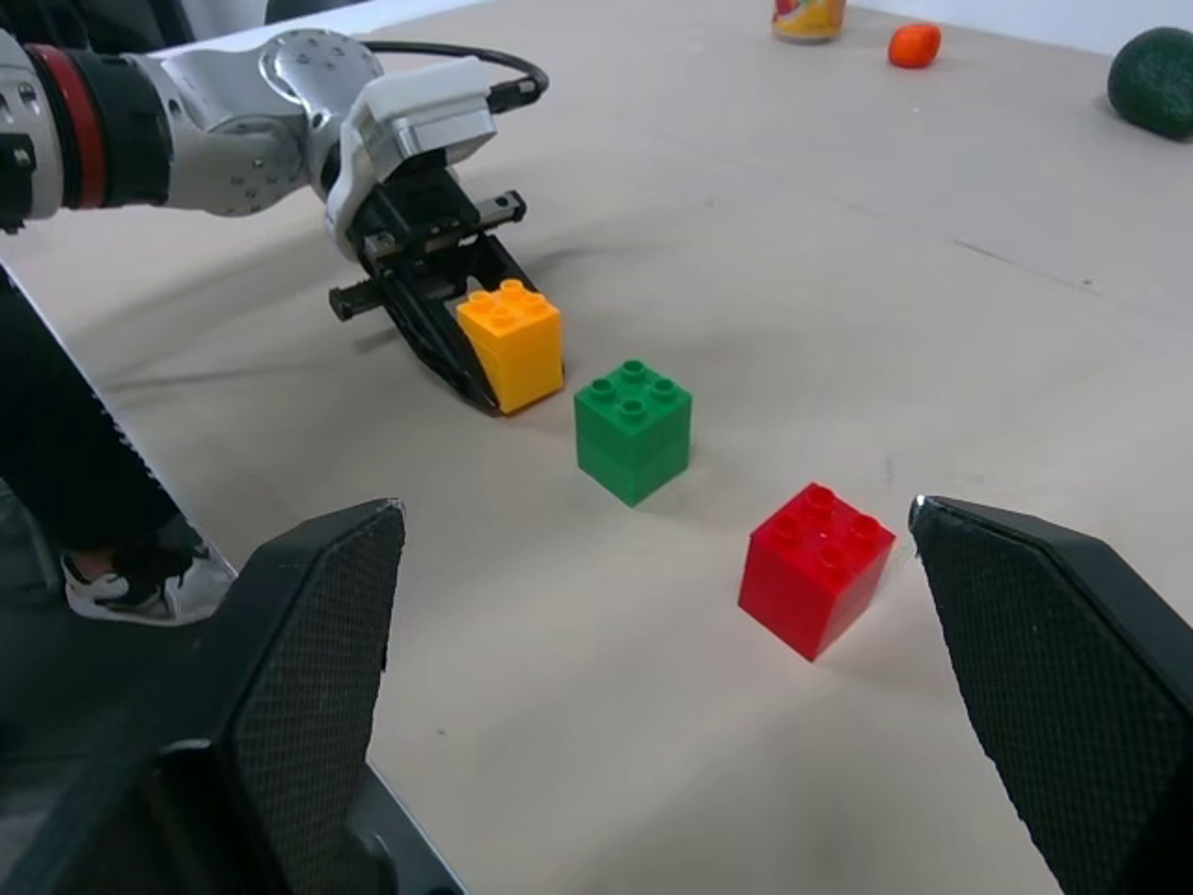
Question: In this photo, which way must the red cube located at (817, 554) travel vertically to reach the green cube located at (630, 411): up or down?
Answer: up

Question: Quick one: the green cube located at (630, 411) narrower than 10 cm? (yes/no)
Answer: yes

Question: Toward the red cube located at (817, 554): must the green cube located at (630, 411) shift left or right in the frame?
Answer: right

